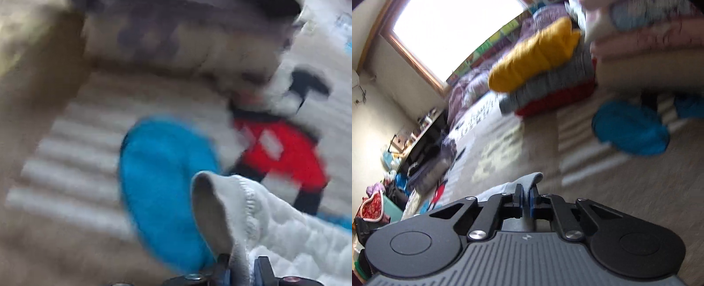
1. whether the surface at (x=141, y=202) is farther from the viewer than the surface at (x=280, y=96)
No.
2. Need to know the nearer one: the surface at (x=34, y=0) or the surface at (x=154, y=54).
The surface at (x=154, y=54).
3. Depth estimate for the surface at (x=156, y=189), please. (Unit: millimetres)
209 millimeters.
